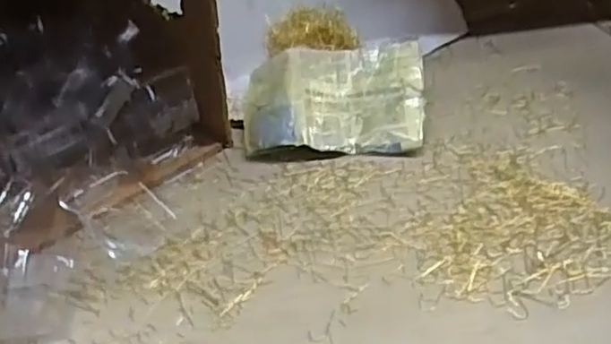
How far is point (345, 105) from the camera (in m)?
0.698
